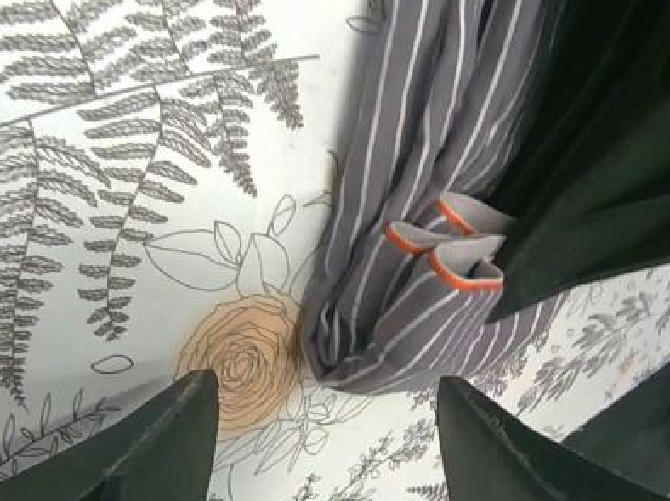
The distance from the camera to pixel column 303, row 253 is 17.1 centimetres.
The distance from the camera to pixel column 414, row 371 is 17.3 centimetres.
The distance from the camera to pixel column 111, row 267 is 13.9 centimetres.
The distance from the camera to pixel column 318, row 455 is 19.9 centimetres.
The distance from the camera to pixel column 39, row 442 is 13.9 centimetres.
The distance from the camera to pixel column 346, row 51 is 16.2 centimetres.
